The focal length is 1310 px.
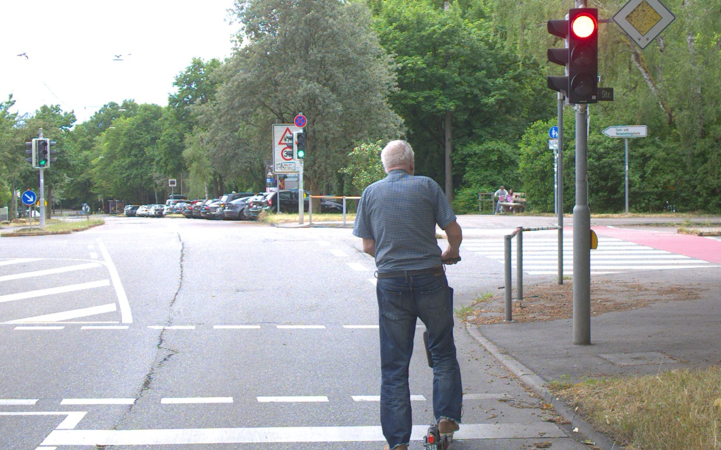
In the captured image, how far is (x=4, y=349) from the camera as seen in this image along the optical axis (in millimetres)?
12501

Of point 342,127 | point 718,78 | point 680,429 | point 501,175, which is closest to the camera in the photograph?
point 680,429

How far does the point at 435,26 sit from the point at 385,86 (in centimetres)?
1057

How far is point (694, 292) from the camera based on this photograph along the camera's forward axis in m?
18.1

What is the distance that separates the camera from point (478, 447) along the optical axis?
7877mm

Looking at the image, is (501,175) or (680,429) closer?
(680,429)

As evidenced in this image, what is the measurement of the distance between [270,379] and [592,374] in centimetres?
259

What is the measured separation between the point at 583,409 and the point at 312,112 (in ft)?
141

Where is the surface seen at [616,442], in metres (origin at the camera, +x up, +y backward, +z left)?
(-1.26, -7.68, -1.50)

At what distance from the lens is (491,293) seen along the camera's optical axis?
61.6ft

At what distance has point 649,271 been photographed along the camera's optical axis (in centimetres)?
2316

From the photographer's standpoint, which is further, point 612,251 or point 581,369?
point 612,251

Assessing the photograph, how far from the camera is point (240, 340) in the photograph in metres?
13.3

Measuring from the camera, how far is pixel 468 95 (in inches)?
2392

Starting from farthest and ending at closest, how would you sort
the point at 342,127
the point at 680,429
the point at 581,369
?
the point at 342,127 > the point at 581,369 > the point at 680,429

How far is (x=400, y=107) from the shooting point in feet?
174

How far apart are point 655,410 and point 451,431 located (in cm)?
140

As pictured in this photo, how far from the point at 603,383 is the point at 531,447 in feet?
6.84

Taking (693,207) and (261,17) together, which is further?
(261,17)

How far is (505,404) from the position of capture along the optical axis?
9.54 meters

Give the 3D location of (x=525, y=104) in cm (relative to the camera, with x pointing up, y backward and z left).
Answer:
(564, -6195, -780)

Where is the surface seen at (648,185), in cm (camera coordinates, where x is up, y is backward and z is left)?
(128, -4328, -949)

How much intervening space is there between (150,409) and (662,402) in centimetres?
355
